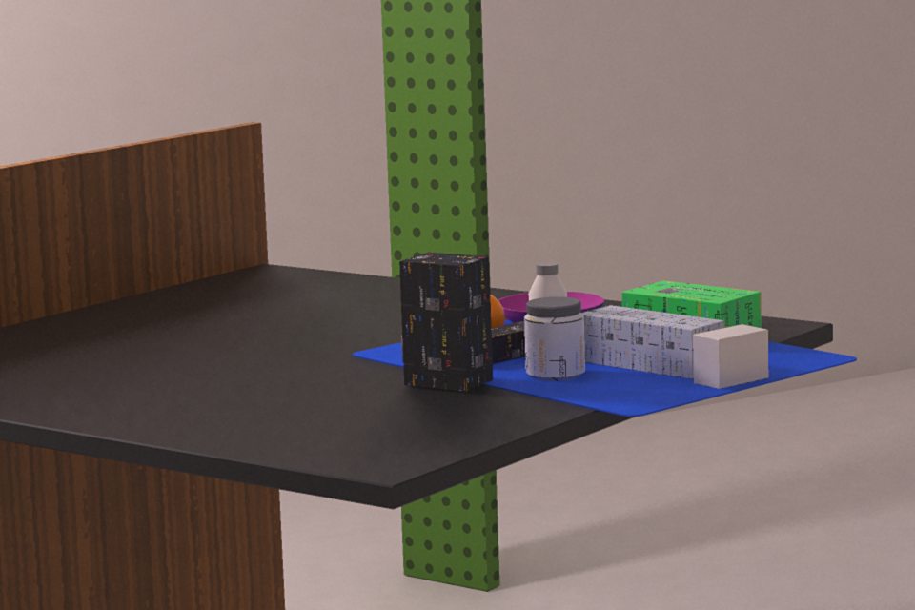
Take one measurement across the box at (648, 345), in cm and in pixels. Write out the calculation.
Physical span ≈ 8.2 cm
Edge pixels: (646, 370), (653, 312)
Span in pixels = √((653 − 646)² + (370 − 312)²) = 58 px
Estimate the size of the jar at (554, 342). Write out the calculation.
Physical span ≈ 10.9 cm
Edge pixels: (553, 297), (555, 380)
Span in pixels = √((555 − 553)² + (380 − 297)²) = 83 px
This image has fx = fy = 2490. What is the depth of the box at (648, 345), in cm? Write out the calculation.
Distance = focal length × physical span ÷ span in pixels = 2490 × 8.2 ÷ 58 = 352.0 cm
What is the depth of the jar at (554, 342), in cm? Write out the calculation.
Distance = focal length × physical span ÷ span in pixels = 2490 × 10.9 ÷ 83 = 327.0 cm
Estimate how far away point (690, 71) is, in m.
6.283
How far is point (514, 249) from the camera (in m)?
6.097
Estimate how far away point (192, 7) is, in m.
5.570
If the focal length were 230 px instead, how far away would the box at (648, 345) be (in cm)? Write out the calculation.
Distance = focal length × physical span ÷ span in pixels = 230 × 8.2 ÷ 58 = 32.5 cm
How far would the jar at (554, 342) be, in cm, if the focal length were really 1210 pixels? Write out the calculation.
Distance = focal length × physical span ÷ span in pixels = 1210 × 10.9 ÷ 83 = 158.9 cm
